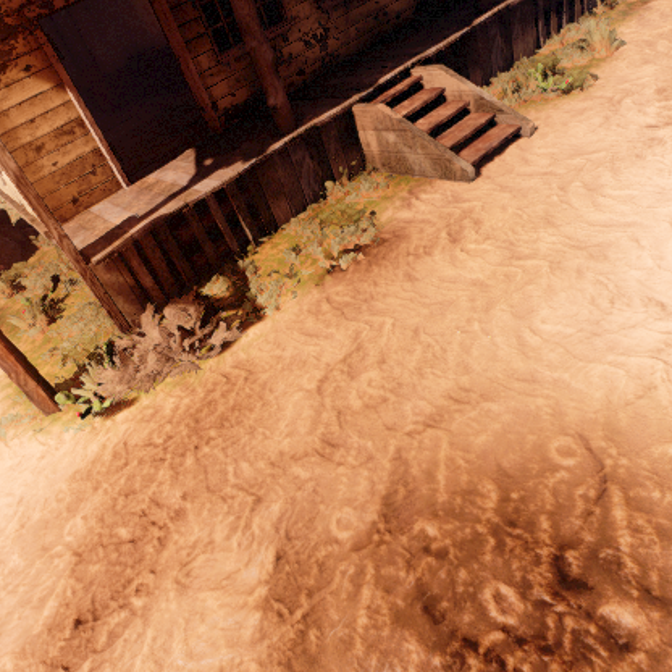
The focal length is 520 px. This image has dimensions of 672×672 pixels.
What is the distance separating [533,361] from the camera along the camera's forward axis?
12.5ft

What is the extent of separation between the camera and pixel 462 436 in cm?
351

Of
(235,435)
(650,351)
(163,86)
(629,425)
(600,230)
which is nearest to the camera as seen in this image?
(629,425)

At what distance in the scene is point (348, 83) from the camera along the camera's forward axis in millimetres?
7507

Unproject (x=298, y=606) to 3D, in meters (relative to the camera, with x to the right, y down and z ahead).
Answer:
(-0.23, 1.54, 2.96)

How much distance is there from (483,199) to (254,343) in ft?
9.72

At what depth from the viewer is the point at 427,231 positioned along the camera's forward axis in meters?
5.65

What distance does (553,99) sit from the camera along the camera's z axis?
7271mm

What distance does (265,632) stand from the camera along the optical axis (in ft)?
9.52

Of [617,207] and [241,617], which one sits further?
[617,207]

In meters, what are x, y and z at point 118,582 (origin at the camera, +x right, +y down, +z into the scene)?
(-1.48, 1.67, 3.42)

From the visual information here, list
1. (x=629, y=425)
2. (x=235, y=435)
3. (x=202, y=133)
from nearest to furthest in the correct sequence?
(x=629, y=425) < (x=235, y=435) < (x=202, y=133)

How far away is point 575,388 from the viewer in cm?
355

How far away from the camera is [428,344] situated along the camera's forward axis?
14.0 ft

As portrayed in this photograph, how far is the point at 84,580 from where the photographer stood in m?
3.51

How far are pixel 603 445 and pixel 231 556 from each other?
2371 millimetres

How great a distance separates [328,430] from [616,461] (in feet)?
6.03

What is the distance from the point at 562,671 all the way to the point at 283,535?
1.65m

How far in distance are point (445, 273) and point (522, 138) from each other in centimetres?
284

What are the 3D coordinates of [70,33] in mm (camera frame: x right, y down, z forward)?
(-7146, -8123, 13204)

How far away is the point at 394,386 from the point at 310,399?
2.26ft

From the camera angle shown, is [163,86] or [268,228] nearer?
[268,228]

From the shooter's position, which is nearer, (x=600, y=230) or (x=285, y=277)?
(x=600, y=230)
